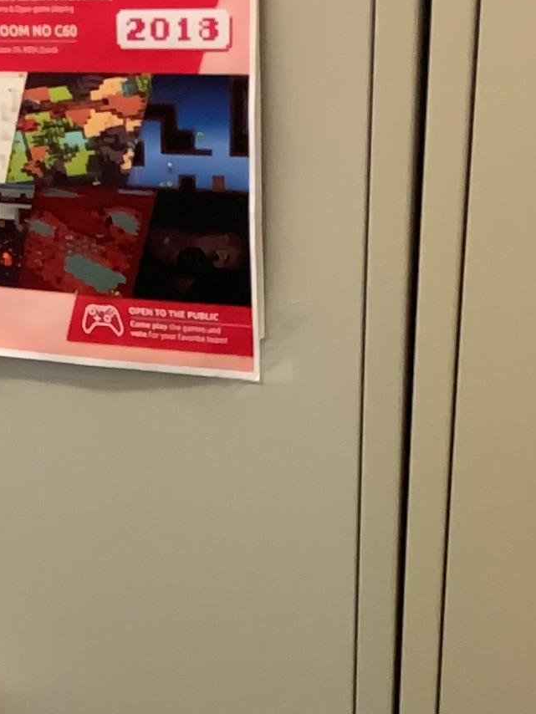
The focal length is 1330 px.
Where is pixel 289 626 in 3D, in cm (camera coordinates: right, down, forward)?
(2, 22, 109)

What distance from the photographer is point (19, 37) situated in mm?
1044

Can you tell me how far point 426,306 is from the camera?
98 centimetres

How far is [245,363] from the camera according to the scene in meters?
1.05

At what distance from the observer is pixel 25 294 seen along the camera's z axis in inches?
43.4

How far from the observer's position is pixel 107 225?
1.06 metres

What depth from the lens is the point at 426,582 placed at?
1028 mm

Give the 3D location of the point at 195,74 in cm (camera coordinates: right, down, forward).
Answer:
(-5, -20, 100)

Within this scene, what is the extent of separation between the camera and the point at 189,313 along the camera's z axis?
41.3 inches

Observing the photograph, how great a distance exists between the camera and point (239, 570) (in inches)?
43.1

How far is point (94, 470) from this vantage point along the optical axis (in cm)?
112

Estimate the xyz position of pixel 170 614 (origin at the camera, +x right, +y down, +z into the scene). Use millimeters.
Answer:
(-84, 221, 1130)
